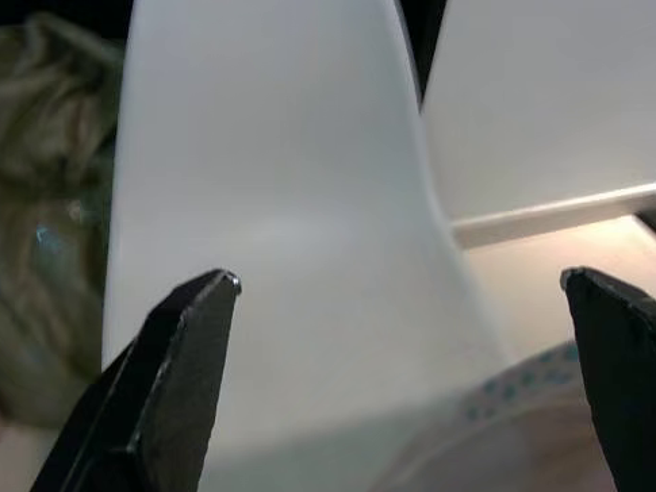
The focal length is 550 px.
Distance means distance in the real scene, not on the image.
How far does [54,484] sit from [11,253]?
75.3 cm

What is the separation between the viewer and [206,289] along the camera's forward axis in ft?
0.322

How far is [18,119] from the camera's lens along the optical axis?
62.7 cm

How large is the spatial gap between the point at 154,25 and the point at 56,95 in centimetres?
16.4

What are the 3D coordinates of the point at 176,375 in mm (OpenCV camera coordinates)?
(-21, 18, 80)

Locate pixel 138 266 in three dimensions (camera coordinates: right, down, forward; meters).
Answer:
(-0.200, 0.021, 0.600)

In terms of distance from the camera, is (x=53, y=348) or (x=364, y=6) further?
(x=53, y=348)

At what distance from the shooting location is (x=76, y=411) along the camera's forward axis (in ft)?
0.246

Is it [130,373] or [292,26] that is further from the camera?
[292,26]

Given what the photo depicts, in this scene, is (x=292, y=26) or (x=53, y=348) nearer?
(x=292, y=26)

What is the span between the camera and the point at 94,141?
67.1 cm

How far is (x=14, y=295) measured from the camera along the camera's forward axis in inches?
29.34

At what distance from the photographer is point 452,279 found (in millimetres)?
653

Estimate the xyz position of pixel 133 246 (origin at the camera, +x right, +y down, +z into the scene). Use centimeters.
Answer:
(-20.8, 0.0, 60.6)

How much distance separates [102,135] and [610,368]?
2.237ft

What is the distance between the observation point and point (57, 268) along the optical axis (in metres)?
0.736

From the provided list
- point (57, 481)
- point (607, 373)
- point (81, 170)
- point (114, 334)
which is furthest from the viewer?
point (81, 170)

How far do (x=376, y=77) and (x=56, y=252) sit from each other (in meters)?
0.463

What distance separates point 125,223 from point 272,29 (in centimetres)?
26.5

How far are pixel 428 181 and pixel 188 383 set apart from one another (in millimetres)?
634

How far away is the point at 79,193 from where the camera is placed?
0.712 meters

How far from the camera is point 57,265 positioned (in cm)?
73.5

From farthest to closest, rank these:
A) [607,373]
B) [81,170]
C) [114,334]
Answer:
[81,170]
[114,334]
[607,373]
